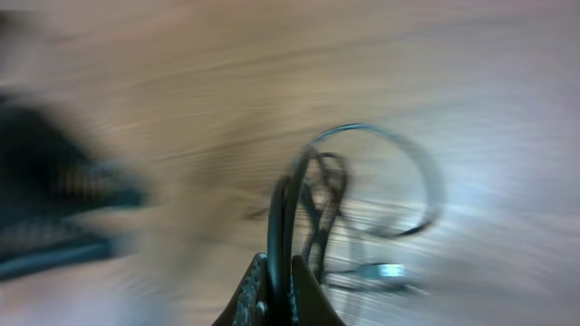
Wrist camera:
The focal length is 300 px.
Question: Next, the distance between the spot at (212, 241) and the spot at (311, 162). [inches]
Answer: 7.7 inches

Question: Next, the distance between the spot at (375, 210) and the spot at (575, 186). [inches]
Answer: 7.1 inches

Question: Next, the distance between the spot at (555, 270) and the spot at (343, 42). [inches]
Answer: 13.6 inches

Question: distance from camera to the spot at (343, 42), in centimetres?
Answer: 41.1 centimetres

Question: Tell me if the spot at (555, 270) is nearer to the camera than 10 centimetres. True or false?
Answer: false

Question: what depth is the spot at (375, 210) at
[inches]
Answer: 13.5 inches

